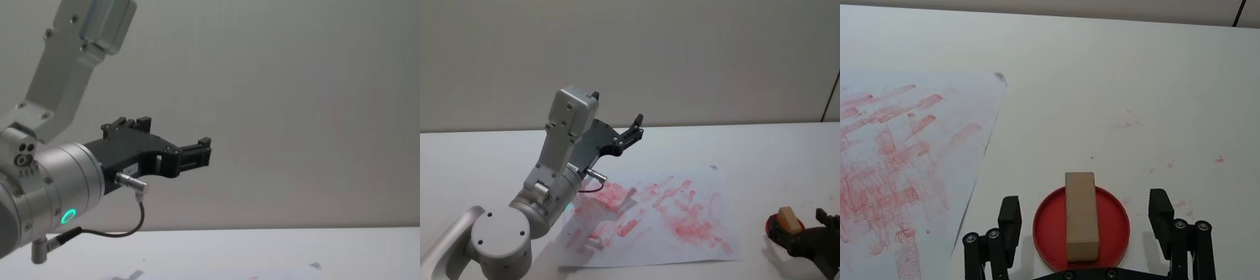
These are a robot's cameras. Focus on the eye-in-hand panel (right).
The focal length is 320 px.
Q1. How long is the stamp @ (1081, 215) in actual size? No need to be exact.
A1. 2 in

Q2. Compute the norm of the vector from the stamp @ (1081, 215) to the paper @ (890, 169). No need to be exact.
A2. 6 in

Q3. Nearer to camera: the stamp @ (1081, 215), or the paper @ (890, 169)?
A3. The stamp

